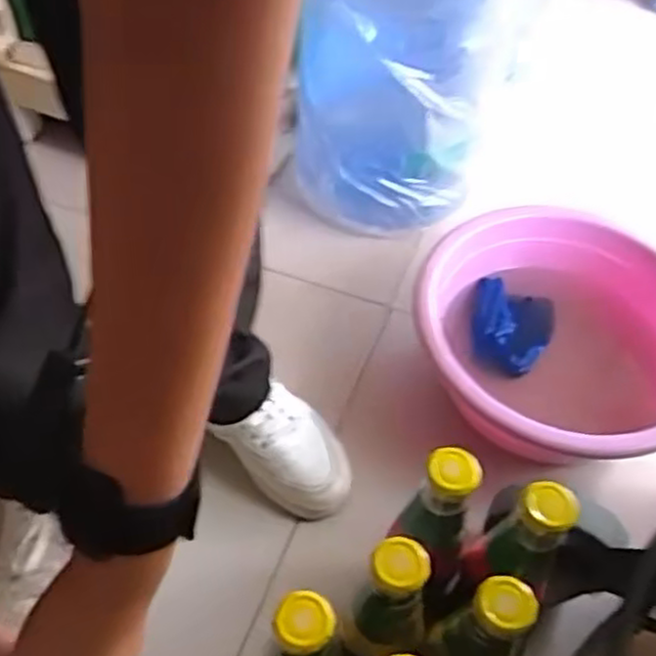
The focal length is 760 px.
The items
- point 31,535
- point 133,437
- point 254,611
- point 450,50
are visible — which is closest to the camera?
point 133,437

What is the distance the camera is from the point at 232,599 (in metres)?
0.755

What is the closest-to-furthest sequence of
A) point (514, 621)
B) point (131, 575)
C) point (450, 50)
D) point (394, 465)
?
point (131, 575)
point (514, 621)
point (450, 50)
point (394, 465)

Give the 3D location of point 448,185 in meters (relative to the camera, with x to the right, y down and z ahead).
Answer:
(0.159, -0.188, 1.007)

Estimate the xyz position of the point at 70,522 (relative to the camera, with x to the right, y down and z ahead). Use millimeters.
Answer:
(-98, 74, 289)

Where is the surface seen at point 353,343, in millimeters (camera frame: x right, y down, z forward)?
(36, 22, 1059)

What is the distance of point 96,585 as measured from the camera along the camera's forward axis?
1.021 ft

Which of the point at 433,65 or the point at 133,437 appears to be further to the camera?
the point at 433,65

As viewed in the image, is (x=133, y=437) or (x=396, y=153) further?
(x=396, y=153)

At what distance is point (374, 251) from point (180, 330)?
0.838 meters

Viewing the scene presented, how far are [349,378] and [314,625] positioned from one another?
1.950 feet

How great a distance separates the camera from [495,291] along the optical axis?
940 mm

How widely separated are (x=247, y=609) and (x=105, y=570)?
0.479 metres

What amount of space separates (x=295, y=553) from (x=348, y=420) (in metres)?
0.260

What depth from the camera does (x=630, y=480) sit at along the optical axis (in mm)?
880

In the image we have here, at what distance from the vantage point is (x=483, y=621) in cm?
47.3

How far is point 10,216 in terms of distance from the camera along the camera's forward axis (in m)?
0.549

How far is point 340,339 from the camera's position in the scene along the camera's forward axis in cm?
107.0

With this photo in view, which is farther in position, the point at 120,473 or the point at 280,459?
the point at 280,459

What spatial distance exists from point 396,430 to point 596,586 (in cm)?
36.3

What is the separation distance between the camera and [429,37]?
2.821 ft

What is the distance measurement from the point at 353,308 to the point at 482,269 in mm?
208

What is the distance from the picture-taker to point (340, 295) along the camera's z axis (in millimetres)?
1092
